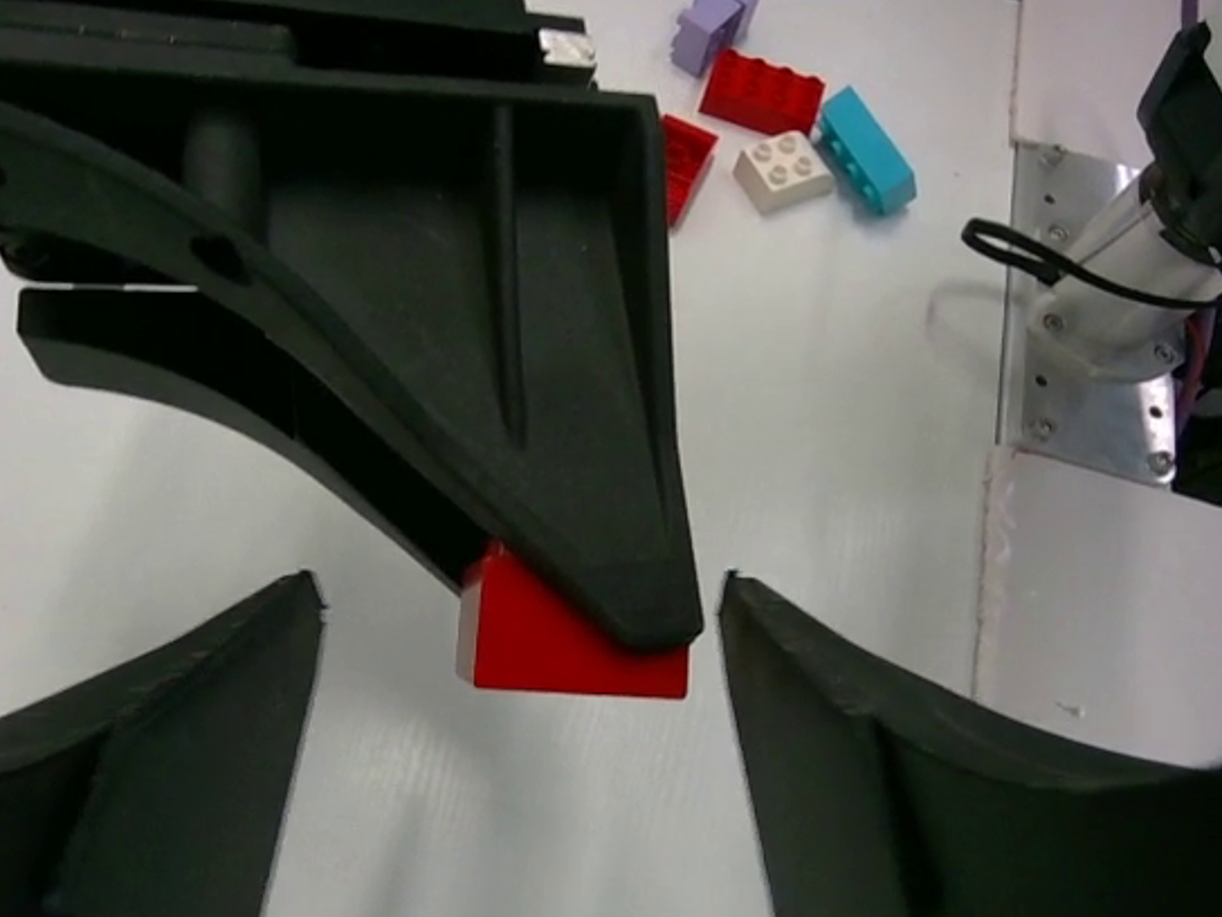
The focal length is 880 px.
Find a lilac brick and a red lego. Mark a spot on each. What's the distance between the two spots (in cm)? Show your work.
Lilac brick: at (706, 28), depth ≈ 47.9 cm
Red lego: at (755, 95), depth ≈ 48.0 cm
Offset across the image ≈ 4.6 cm
Depth offset = 48.0 − 47.9 = 0.1 cm
Straight-line distance = √(offset across the image² + depth offset²) = √(4.6² + 0.1²) = 4.6 cm
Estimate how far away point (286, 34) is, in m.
0.12
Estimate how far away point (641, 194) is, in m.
0.13
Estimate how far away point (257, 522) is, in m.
0.38
